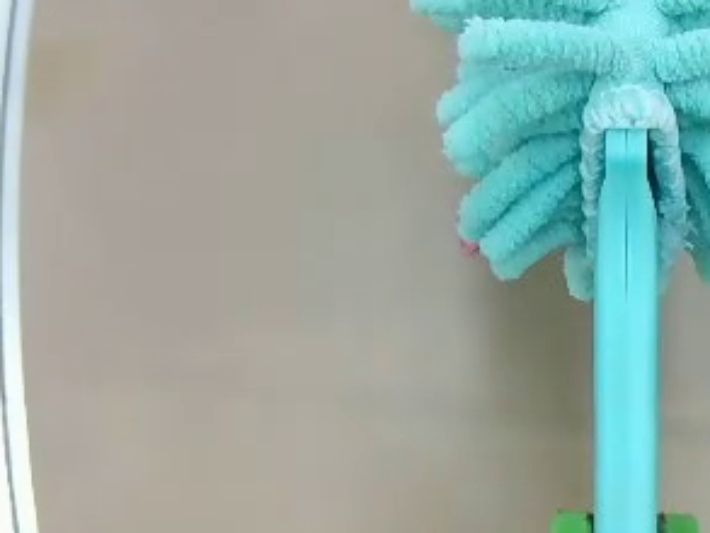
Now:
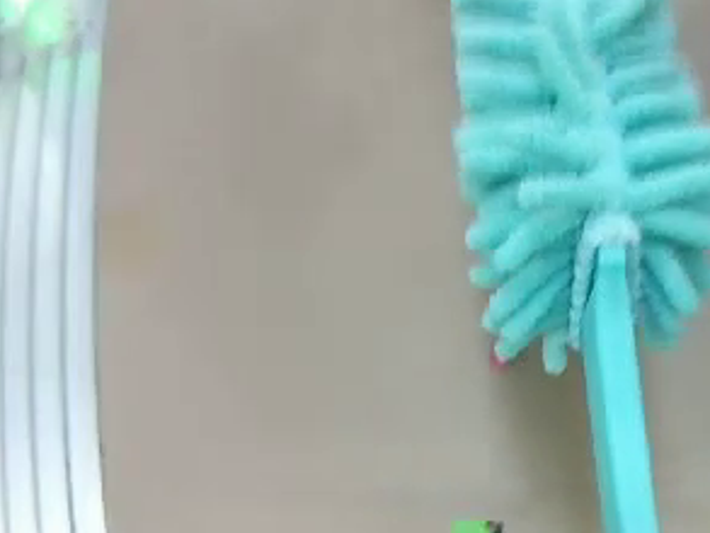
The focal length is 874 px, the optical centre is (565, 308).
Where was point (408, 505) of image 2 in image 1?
[358, 406]
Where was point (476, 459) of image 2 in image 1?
[439, 357]
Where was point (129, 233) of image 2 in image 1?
[59, 78]
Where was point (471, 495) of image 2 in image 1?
[431, 399]
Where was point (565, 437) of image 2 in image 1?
[544, 337]
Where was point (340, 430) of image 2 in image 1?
[284, 314]
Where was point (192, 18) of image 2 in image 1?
out of view
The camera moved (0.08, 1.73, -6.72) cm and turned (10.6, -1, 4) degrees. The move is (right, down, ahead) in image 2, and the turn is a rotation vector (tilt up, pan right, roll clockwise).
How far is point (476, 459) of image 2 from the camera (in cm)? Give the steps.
Match in image 1: (439, 357)
Lens distortion: small
With the camera's turn undone = (439, 357) rotated by (-10.6, 1, -4) degrees = (461, 531)
Disparity in y = 531 - 459 = 72 px
Pixels from centre = 531 - 308 = 223 px
Depth = (focal length * move down - pixels from centre * move ahead) / disparity = (874 * 1.73 - 223 * (-6.72)) / 72 = (1512.02 - (-1498.56)) / 72 = 3010.58 / 72 = 41.8 cm
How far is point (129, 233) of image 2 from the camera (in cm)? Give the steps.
Match in image 1: (59, 78)
Lens distortion: too large to triangulate
Depth by eye ~ 45.7 cm
